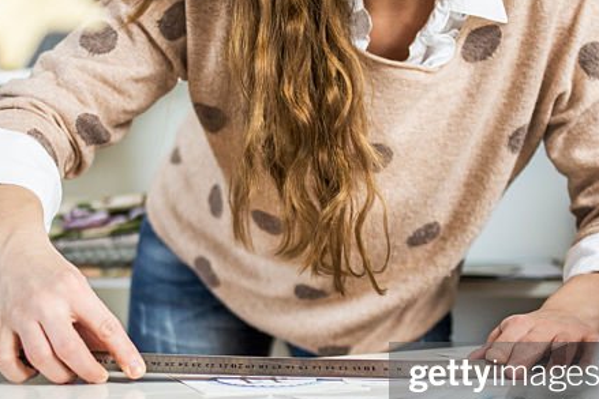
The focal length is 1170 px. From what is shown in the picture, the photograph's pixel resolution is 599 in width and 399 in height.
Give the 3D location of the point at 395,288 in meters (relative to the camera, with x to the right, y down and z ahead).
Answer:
(0.10, 0.09, 1.21)

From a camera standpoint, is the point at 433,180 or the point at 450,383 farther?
the point at 433,180

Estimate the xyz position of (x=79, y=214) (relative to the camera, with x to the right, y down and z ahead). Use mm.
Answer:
(-382, 26, 2010)

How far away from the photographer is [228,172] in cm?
121

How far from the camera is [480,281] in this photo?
6.25ft

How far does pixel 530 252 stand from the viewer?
2.21m

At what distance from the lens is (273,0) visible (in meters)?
1.05

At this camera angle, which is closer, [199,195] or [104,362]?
[104,362]

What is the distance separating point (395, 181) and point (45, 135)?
1.15 feet

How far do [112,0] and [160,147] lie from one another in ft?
3.79

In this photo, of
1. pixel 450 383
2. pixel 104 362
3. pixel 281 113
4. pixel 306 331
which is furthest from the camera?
pixel 306 331

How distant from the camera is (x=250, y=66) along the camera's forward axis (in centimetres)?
105

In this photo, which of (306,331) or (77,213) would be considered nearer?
(306,331)

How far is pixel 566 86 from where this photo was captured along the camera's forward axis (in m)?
1.12

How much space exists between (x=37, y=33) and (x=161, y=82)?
81 cm

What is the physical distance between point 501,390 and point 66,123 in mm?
548

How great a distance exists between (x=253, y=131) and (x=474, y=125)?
0.24 meters

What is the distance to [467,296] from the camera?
6.68 feet

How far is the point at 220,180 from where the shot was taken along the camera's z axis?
124cm

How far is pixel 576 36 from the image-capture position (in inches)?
43.8

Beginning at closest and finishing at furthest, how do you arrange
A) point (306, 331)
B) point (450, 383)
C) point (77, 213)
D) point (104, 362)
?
1. point (450, 383)
2. point (104, 362)
3. point (306, 331)
4. point (77, 213)

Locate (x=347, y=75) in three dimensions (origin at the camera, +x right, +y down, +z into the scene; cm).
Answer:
(4, -11, 104)

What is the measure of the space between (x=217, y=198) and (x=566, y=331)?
51 centimetres
